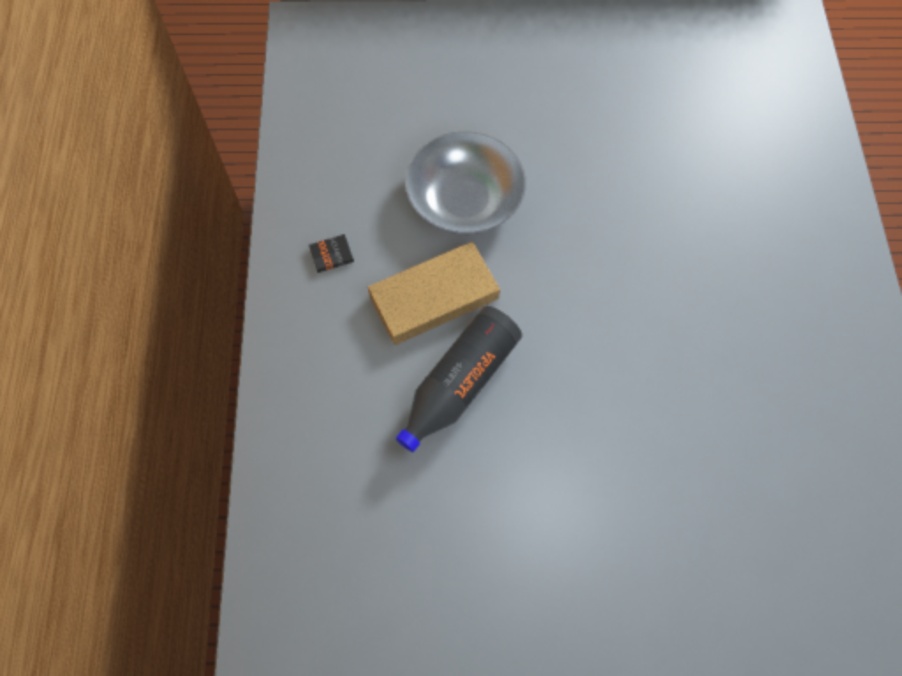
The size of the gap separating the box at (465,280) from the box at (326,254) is 2 in.
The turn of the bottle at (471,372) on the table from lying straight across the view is 53°.
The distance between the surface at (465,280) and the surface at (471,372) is 6 in.
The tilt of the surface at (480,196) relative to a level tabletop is 0°.
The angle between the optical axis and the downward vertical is 23°.
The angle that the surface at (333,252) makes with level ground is 1°.
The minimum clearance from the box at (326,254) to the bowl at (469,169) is 4 in.
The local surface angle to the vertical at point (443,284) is 90°.
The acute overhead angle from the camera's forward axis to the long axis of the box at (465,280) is 61°.
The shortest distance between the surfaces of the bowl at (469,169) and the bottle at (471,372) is 4 in.
